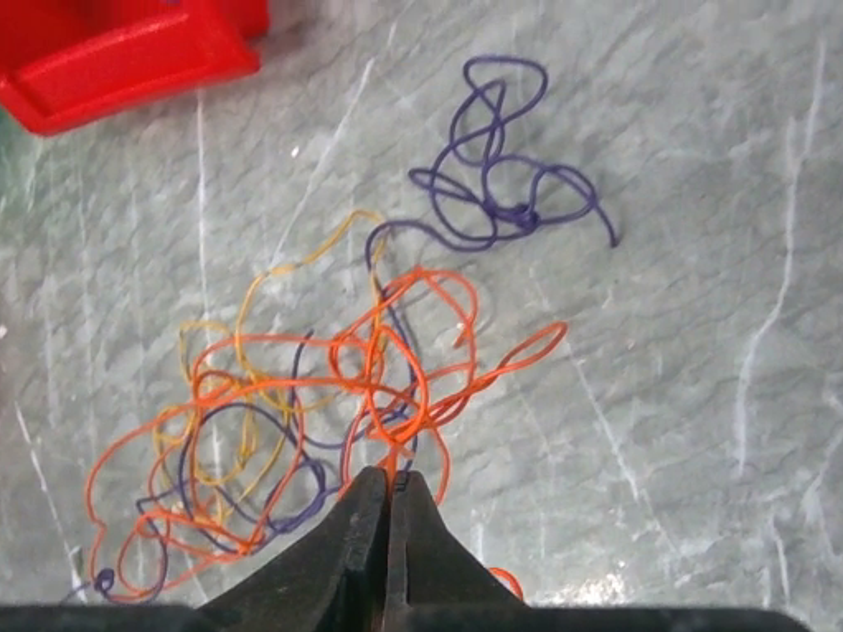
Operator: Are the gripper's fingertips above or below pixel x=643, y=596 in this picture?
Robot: Above.
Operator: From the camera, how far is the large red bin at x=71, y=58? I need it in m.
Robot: 0.271 meters.
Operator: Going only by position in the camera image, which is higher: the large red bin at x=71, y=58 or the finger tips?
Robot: The large red bin at x=71, y=58.
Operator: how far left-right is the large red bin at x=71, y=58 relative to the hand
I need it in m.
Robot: Left by 0.127 meters.
